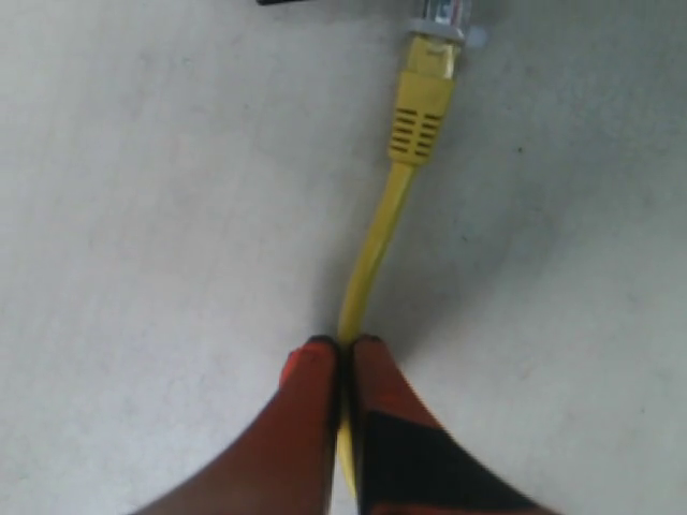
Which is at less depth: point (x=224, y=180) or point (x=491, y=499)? point (x=491, y=499)
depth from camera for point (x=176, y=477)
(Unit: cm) 13.4
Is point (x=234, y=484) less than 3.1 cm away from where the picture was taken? Nope.
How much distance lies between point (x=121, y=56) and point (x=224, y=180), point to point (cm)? 3.6
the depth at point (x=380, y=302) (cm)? 12.7
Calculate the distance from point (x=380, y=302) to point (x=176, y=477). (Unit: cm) 6.8
